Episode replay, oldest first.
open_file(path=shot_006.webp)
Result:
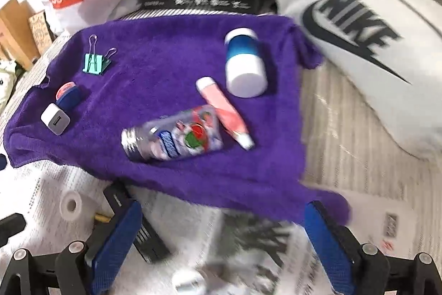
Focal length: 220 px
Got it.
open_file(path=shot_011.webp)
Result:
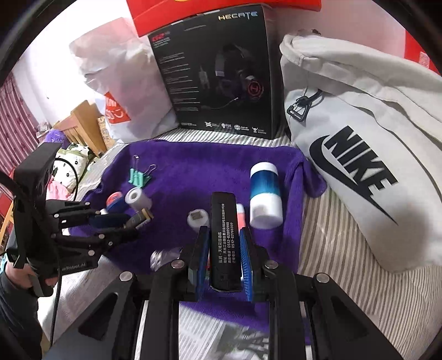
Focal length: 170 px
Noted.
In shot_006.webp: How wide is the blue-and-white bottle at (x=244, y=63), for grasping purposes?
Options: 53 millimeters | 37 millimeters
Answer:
37 millimeters
